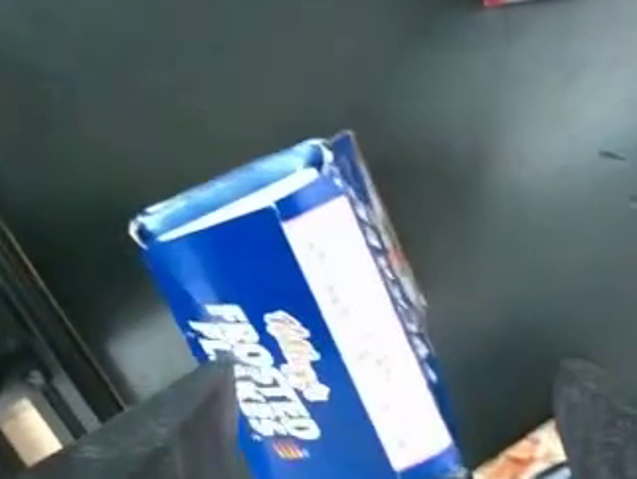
Moving straight along its axis, the tool tip reaches the level of the blue box near x=293, y=359 after 0.6 in.
The lateral move that lines the hand up with the blue box near x=293, y=359 is 0.8 in to the left.
